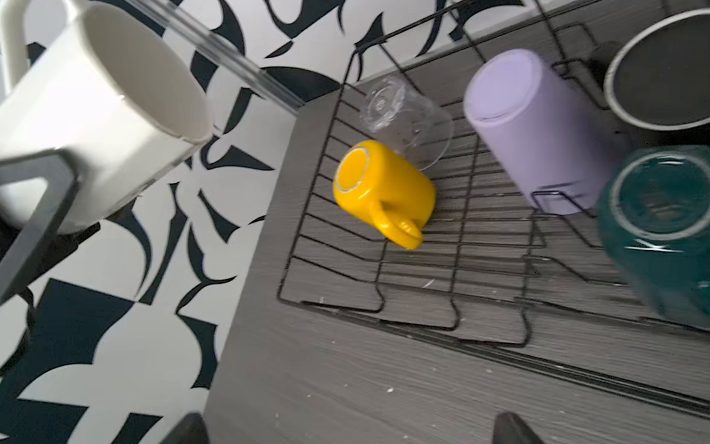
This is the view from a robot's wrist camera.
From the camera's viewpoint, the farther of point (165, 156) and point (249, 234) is point (249, 234).
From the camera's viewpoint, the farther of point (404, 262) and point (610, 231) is point (404, 262).
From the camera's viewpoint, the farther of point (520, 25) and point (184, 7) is point (184, 7).
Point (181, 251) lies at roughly 751 millimetres from the camera.
